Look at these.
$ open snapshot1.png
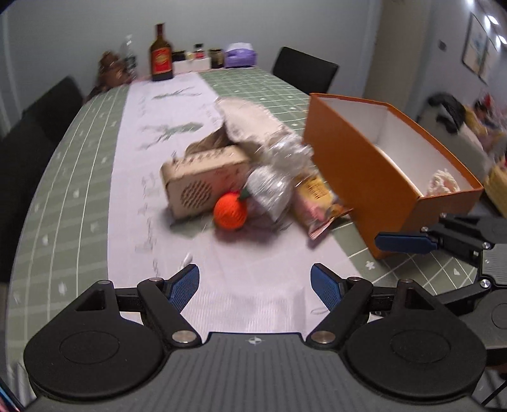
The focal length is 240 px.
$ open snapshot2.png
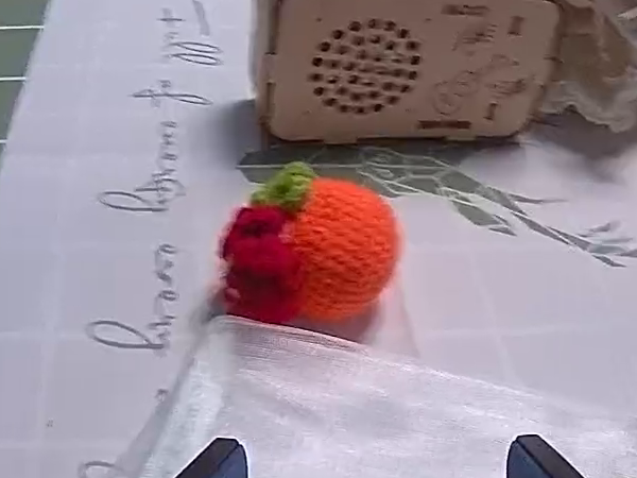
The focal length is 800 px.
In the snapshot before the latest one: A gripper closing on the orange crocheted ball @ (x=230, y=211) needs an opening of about 1.6 inches.
